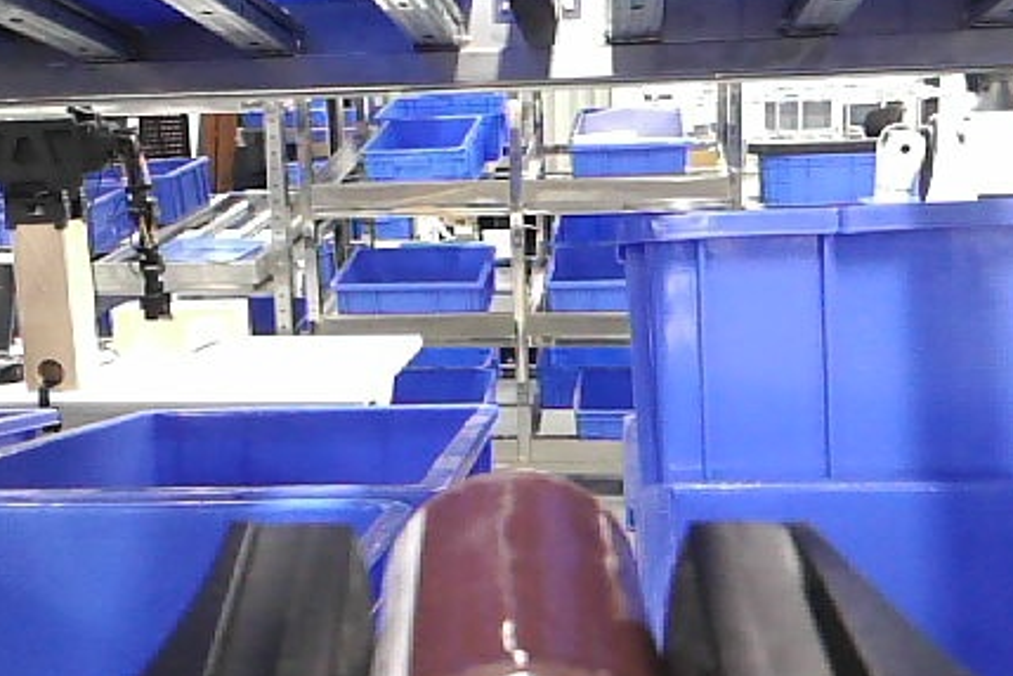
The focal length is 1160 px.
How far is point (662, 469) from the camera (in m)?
0.627
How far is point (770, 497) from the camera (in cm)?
59.3
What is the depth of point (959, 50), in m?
0.929
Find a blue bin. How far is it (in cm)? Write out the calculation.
Location: (985, 339)
Opposite edges: (947, 205), (954, 479)
Size in the image = √((954 - 947)² + (479 - 205)²) = 274 px
Physical size ≈ 14.2 cm
Distance from the camera = focal length · physical size / size in the image = 1160 · 14.2 / 274 = 60.1 cm
